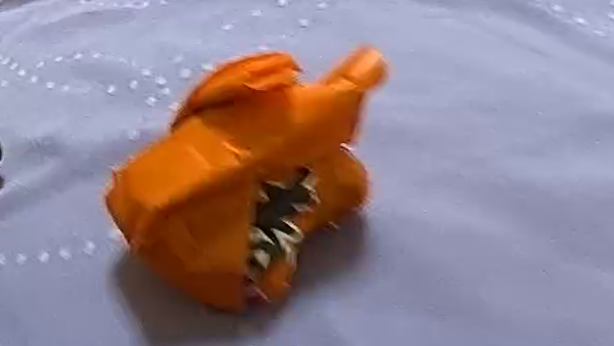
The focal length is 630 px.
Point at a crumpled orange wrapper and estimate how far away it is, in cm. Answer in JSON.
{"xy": [229, 185], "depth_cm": 12.4}
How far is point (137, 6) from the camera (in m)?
0.220
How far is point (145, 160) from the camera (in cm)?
12.9
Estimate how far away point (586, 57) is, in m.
0.183
